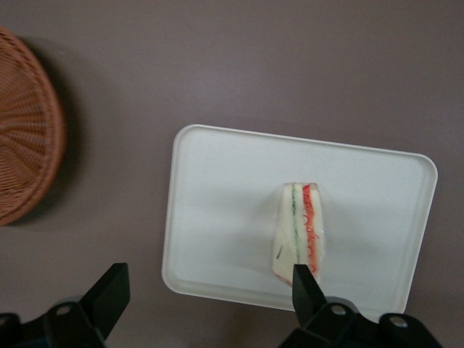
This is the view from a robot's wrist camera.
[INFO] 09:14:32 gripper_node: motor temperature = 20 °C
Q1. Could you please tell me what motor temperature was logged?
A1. 20 °C

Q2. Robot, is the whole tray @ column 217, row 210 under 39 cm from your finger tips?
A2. Yes.

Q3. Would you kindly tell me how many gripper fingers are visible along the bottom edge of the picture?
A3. There are two gripper fingers visible.

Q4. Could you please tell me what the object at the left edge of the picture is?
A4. It is a brown woven basket, partly out of view.

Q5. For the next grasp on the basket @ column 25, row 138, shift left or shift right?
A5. left

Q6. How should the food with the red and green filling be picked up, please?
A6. Grip it gently by its sides so that it isn't squashed and the filling stays in place.

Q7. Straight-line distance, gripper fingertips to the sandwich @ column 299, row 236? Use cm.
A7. 23.4

